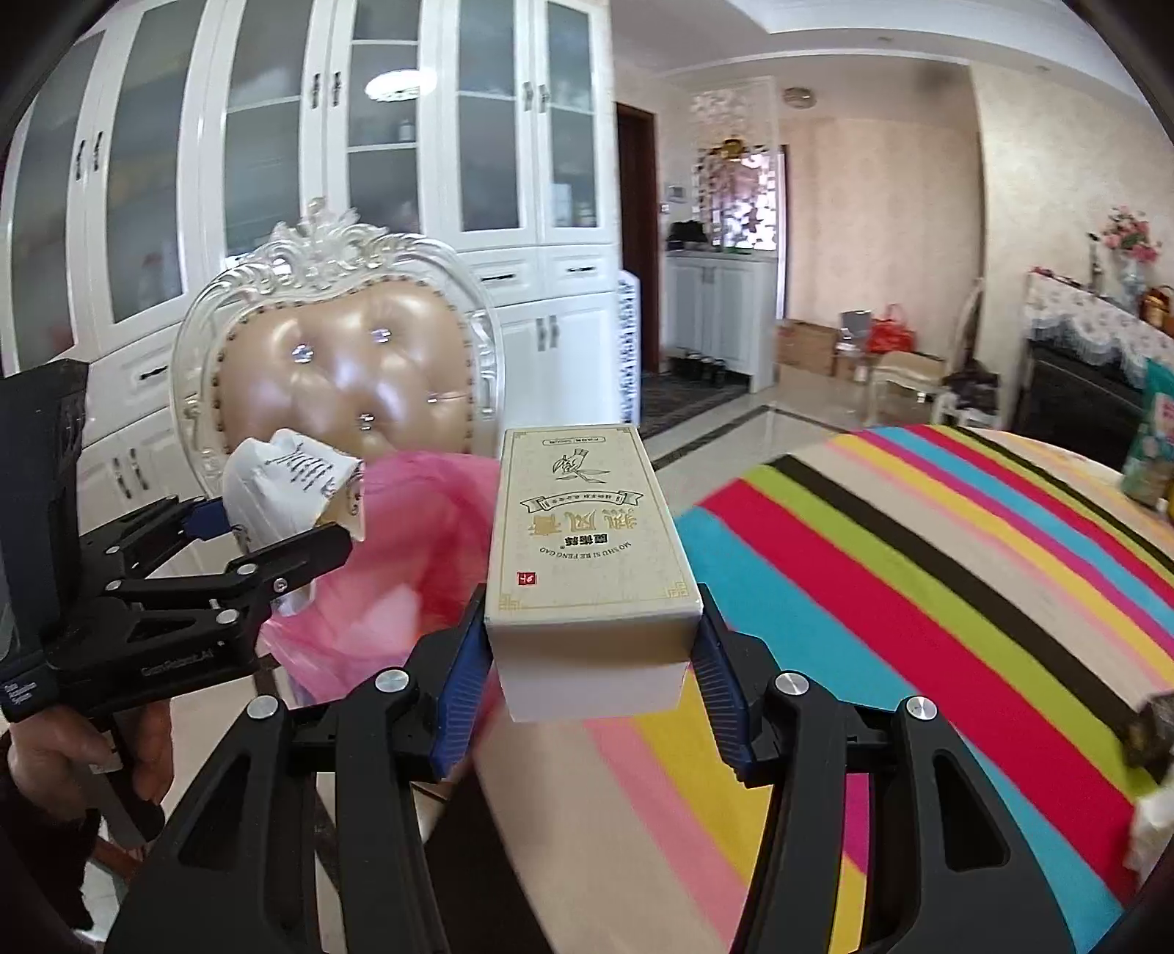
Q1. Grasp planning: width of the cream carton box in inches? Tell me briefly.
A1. About 1.9 inches, judging by the image.

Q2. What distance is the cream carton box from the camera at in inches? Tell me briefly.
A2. The depth is 4.0 inches.

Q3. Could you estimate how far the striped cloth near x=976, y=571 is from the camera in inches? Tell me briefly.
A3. It's roughly 10.8 inches from the lens.

